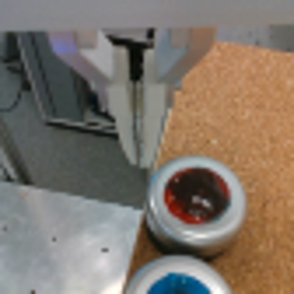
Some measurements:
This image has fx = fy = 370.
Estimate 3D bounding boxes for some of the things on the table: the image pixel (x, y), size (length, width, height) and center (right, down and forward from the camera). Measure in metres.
- round silver tin: [176, 236], [0.066, 0.064, 0.039], [0.032, 0.044, 0.258] m

